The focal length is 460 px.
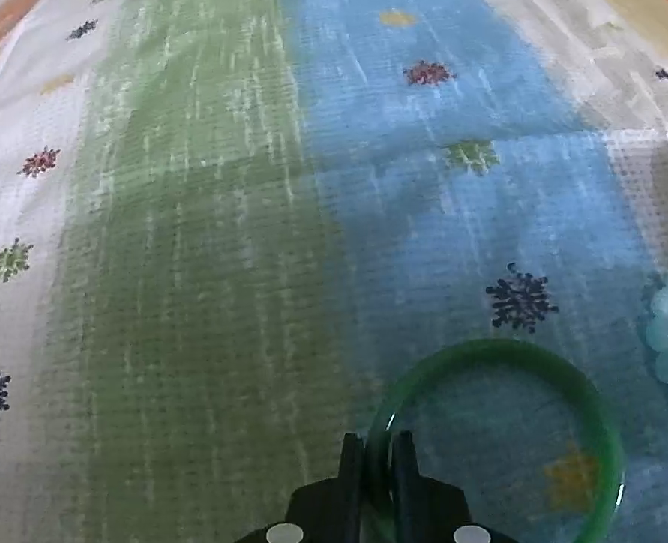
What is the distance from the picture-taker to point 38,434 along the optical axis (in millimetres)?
119

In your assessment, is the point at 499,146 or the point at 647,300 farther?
the point at 499,146

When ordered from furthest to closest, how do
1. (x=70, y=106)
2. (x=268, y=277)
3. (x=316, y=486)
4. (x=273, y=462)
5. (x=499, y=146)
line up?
(x=70, y=106) → (x=499, y=146) → (x=268, y=277) → (x=273, y=462) → (x=316, y=486)

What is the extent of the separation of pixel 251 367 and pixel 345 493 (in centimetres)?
5.3

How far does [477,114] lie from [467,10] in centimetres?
9.8

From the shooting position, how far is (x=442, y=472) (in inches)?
4.40

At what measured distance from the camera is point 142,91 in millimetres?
201

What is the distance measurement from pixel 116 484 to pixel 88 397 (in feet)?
0.10

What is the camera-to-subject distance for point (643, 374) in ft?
0.39

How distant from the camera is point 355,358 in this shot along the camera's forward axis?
5.11 inches

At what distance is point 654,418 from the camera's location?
0.363 ft

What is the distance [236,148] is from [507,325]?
0.12m

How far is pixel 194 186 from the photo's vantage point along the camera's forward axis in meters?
0.17

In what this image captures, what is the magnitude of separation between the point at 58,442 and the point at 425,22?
0.25 meters

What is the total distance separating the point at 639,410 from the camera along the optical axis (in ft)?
0.37

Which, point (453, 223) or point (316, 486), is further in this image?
point (453, 223)

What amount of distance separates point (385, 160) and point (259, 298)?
6.9 centimetres

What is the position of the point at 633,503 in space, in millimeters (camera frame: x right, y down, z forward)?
(85, 64, 99)

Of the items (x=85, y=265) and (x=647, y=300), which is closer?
(x=647, y=300)

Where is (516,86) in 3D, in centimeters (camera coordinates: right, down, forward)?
(7.9, -8.6, 18.5)

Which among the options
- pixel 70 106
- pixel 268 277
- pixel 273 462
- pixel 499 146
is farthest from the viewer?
pixel 70 106

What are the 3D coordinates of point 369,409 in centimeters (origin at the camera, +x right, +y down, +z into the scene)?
(0.9, 3.8, 12.2)

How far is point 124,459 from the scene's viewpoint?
0.378 feet
